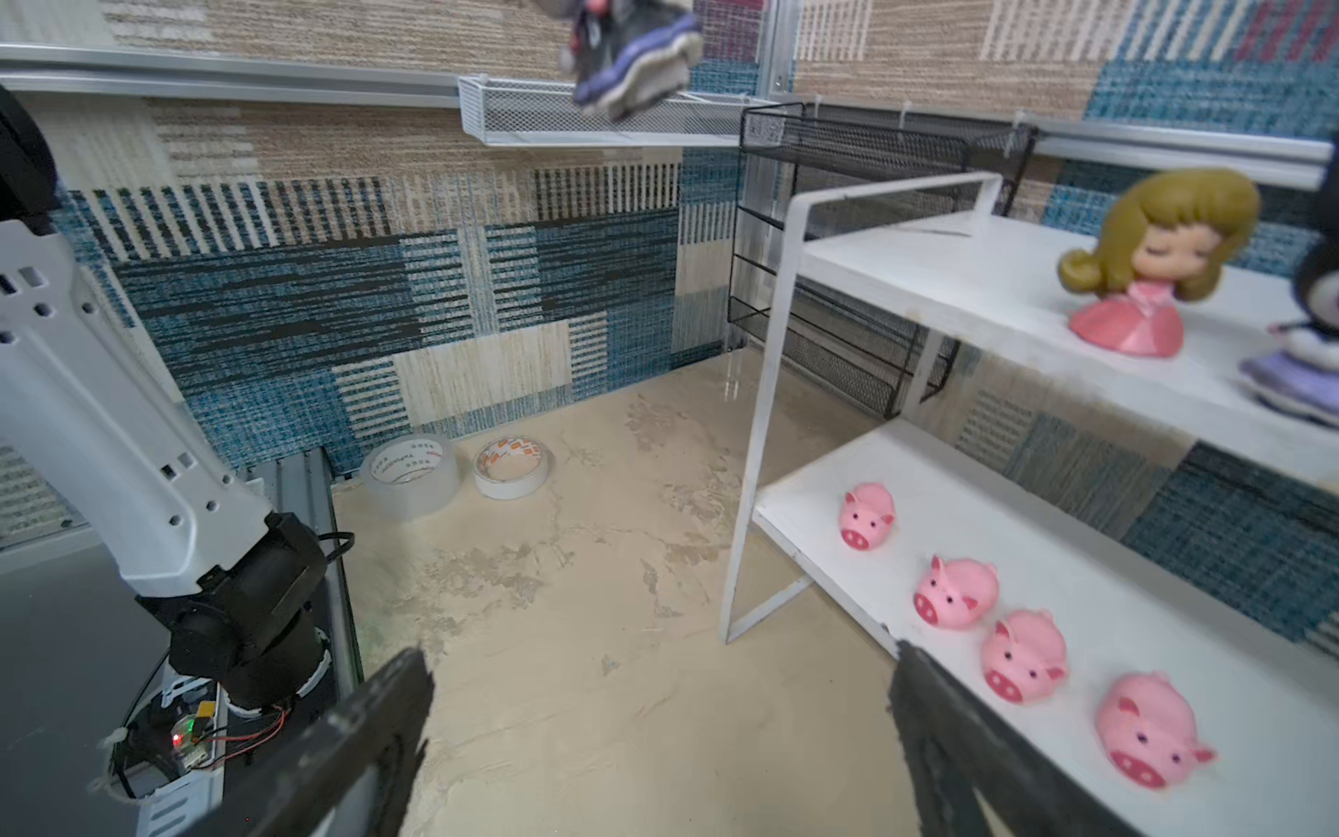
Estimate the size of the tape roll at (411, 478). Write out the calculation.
True size ≈ 10.0 cm
Edge pixels: (398, 438), (423, 514)
Size in the image = √((423 − 398)² + (514 − 438)²) = 80 px
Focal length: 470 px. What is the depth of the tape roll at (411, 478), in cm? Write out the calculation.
Distance = focal length × true size ÷ size in the image = 470 × 10.0 ÷ 80 = 58.8 cm
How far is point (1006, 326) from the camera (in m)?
0.177
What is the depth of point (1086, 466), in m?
0.559
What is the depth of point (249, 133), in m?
0.465
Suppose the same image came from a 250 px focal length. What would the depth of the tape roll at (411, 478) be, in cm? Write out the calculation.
Distance = focal length × true size ÷ size in the image = 250 × 10.0 ÷ 80 = 31.2 cm
